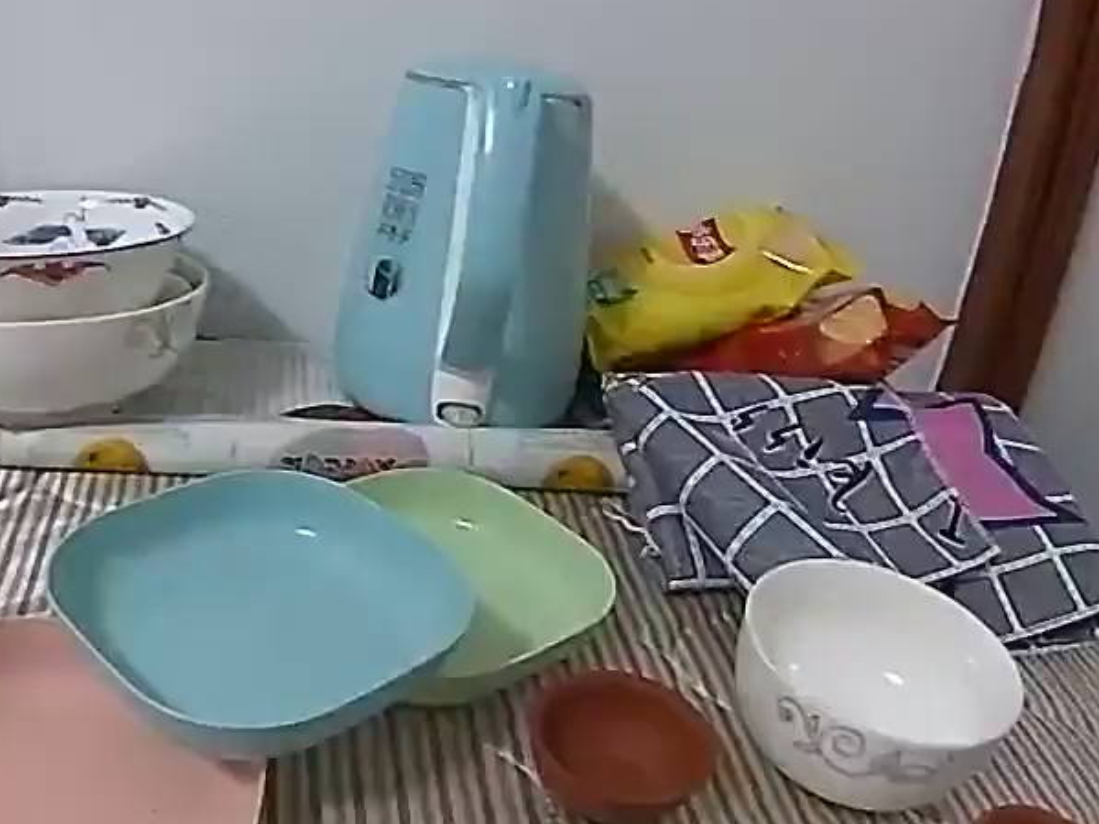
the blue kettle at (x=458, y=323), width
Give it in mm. 130 millimeters
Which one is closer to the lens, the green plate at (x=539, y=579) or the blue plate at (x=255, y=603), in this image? the blue plate
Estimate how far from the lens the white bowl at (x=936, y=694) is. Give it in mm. 453 millimeters
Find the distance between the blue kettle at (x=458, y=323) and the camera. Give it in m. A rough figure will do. 0.55 meters
